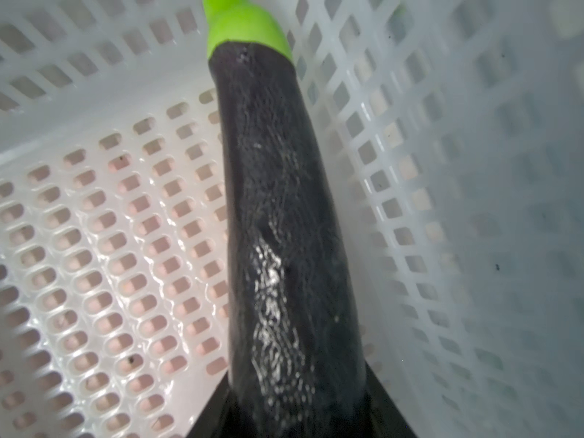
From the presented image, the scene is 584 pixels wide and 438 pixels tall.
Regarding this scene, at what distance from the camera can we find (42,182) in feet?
0.377

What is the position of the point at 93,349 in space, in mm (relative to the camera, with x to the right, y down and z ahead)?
(-92, 57, 114)

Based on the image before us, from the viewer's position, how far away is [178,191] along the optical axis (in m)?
0.120

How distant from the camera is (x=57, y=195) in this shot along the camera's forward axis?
11.5 centimetres

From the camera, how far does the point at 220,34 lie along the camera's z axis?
0.252ft

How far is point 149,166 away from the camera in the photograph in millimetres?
119

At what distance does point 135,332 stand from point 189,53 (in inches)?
4.93

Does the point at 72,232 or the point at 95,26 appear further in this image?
the point at 72,232

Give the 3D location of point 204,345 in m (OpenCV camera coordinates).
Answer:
(-0.042, 0.057, 0.118)

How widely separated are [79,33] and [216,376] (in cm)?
14.3

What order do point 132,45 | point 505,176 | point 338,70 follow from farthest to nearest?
point 132,45 → point 338,70 → point 505,176

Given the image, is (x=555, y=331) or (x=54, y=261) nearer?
(x=555, y=331)

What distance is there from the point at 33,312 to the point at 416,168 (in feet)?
0.552

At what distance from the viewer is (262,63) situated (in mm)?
72

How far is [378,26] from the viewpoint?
0.217ft

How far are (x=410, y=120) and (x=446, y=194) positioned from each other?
22 millimetres

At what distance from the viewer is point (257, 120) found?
0.225 feet

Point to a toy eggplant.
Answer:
[280, 227]

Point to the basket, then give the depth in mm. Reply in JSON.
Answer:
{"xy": [91, 227], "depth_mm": 116}
